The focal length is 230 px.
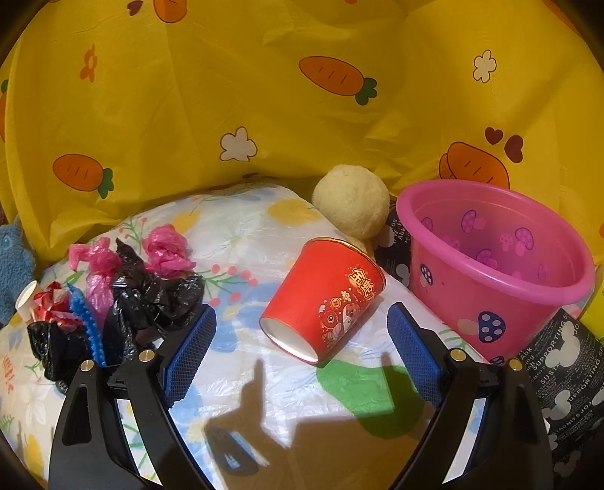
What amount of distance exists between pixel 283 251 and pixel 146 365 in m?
0.219

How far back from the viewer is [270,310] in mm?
151

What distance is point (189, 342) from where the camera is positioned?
0.080 m

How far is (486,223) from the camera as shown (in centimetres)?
26.0

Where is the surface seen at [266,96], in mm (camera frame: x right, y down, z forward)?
(-59, -267, 348)

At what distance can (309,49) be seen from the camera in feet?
1.083

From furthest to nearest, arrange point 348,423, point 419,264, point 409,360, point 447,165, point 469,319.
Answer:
point 447,165
point 419,264
point 469,319
point 348,423
point 409,360

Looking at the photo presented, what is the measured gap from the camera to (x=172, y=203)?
39.0cm

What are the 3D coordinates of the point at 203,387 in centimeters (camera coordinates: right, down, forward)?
(-7.5, 11.0, 14.6)

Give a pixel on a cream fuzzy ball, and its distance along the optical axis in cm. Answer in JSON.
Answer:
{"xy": [351, 204], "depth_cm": 36.5}

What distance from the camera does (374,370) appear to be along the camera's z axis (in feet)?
0.491

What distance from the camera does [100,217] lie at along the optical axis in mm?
363

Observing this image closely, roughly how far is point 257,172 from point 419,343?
397 millimetres

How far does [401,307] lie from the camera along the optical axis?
10.4cm

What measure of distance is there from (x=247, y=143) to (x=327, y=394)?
354 millimetres

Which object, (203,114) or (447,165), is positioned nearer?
(203,114)

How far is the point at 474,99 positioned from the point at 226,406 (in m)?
0.537

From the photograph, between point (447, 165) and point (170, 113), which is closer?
point (170, 113)
